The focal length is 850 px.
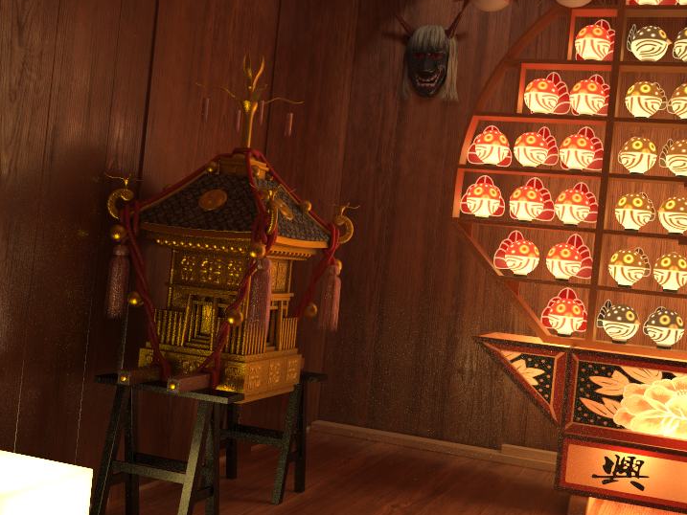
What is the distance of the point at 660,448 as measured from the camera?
2.99 m

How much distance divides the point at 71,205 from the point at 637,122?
2.06 m

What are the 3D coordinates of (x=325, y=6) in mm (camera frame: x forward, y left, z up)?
(3993, 82, 1177)

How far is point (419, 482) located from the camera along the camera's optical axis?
11.1ft

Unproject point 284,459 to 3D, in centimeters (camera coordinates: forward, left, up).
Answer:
(299, 21, -70)

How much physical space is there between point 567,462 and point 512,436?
2.76ft

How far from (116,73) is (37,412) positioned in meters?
1.05

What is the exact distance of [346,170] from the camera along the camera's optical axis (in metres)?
4.34

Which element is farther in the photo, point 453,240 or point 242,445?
point 453,240

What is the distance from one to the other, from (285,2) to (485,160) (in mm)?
1084

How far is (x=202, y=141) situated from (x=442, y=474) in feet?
5.52

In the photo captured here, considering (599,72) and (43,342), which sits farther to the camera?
(599,72)

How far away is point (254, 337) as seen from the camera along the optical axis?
2486 millimetres

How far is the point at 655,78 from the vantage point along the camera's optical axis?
3754 millimetres

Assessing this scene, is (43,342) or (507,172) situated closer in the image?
(43,342)

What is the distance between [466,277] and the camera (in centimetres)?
407

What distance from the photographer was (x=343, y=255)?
4.33 m

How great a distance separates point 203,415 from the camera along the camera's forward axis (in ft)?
8.14

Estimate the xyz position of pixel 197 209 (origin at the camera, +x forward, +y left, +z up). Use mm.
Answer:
(2684, 448, 150)

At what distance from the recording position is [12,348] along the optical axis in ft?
7.97

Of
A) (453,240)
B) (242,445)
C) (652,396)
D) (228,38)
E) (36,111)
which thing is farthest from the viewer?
(453,240)

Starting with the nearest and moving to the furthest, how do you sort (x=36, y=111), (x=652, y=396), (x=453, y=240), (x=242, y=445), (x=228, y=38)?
(x=36, y=111), (x=652, y=396), (x=228, y=38), (x=242, y=445), (x=453, y=240)

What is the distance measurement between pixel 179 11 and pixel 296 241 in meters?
0.92
